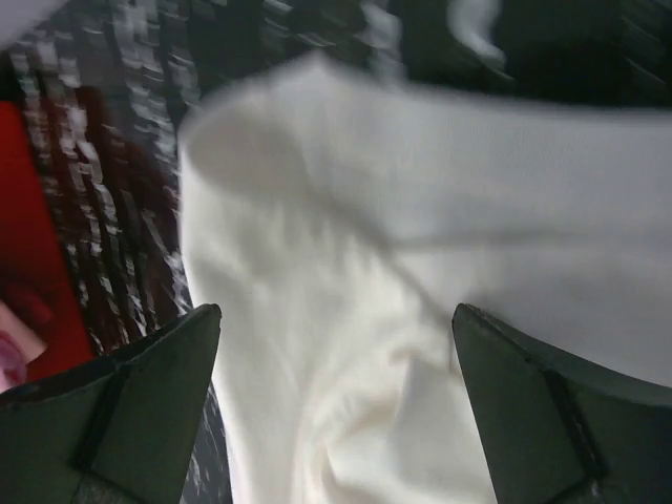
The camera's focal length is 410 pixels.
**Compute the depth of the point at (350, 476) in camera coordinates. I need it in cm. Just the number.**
19.2

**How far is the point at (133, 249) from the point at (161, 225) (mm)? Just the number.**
66

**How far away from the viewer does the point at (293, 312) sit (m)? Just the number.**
0.206

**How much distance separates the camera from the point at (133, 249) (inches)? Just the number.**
13.6

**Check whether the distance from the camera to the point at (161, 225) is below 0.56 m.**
yes

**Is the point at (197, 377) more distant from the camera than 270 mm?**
no

